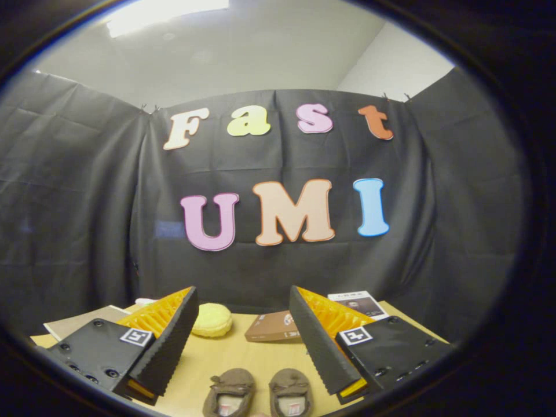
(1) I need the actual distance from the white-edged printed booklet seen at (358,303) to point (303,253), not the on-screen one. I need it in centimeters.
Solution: Estimated: 38.3 cm.
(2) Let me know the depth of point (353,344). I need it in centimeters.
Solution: Estimated at 5.7 cm.
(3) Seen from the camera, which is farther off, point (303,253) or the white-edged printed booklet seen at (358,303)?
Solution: Point (303,253) is farther.
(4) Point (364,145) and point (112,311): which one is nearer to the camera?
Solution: That's point (112,311).
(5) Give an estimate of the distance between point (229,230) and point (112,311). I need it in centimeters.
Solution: Just about 66.1 cm.
